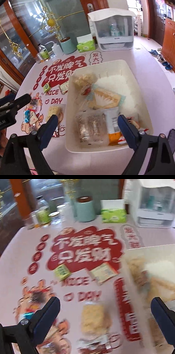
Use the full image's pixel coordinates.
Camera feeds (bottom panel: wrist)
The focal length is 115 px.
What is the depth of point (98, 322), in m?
0.27
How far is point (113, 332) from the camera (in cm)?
27.4
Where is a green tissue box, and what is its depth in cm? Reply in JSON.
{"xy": [114, 215], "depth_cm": 56.4}
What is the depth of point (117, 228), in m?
0.57
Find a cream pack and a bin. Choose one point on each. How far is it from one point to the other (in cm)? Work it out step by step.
Cream pack: at (104, 273), depth: about 37.9 cm
Bin: at (166, 252), depth: about 38.5 cm
Offset across the image: about 24.8 cm
Depth offset = 38.5 - 37.9 = 0.6 cm
Total distance = sqrt(offset across the image^2 + depth offset^2) = sqrt(24.8^2 + 0.6^2) = 24.8 cm
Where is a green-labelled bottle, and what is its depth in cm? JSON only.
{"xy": [43, 212], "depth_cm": 53.8}
